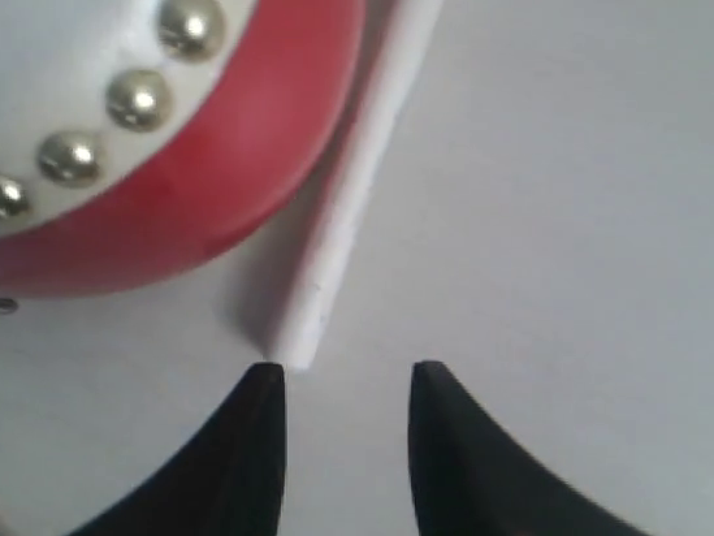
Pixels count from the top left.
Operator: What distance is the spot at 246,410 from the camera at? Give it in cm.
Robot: 9.6 centimeters
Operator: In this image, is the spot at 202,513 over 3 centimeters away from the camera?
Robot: yep
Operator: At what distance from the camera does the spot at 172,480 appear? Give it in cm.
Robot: 7.9 centimeters
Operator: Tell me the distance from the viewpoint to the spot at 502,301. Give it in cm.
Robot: 18.1 centimeters
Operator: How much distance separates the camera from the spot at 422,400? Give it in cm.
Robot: 10.5 centimeters
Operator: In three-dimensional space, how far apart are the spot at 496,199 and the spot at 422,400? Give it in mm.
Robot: 90 millimeters
